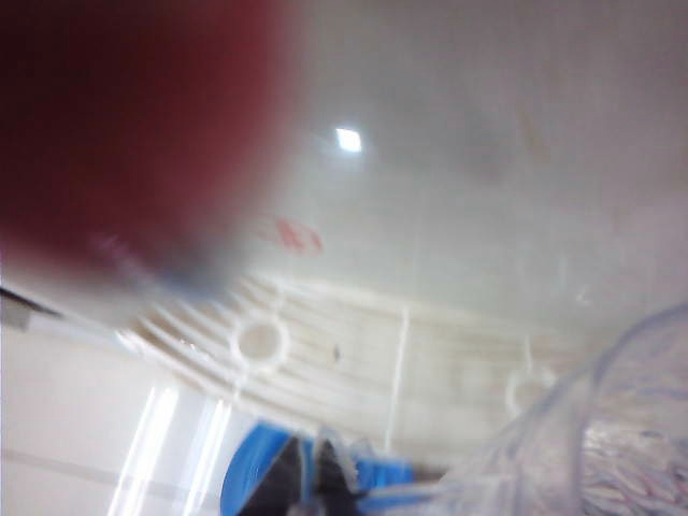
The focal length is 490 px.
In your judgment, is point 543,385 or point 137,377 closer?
point 543,385

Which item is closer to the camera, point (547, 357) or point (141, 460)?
point (547, 357)

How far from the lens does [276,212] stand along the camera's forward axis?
0.146 meters

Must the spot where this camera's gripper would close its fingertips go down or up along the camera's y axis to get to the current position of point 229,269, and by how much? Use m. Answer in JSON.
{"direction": "up", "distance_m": 0.034}

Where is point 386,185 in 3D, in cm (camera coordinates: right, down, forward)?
(0.8, -1.8, 12.0)

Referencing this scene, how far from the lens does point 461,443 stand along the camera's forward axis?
0.205m

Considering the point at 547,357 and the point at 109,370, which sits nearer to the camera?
the point at 547,357

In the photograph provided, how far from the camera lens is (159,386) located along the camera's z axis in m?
0.666

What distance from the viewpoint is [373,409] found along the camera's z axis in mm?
204

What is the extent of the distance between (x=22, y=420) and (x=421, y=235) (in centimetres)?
70.5

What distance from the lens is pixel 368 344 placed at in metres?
0.211

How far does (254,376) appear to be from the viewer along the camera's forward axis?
202 mm

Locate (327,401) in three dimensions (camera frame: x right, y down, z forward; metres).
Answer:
(-0.011, 0.059, 0.203)

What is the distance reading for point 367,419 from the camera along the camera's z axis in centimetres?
20.3

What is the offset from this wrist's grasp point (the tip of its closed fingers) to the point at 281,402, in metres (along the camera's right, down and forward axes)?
(-0.020, 0.021, 0.106)

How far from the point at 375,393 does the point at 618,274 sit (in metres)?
0.105

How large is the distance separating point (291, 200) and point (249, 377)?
9.6 cm

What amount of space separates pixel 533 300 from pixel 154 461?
0.613m

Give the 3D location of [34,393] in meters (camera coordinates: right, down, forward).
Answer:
(-0.422, 0.178, 0.649)

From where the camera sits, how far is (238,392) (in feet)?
0.654

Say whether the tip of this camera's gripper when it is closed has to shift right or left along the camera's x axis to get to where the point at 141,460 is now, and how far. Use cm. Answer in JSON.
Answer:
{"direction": "left", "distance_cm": 26.6}

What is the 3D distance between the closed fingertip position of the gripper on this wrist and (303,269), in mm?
106

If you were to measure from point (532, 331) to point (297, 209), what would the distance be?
132mm

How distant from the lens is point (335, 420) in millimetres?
201

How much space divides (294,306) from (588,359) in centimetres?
13.1
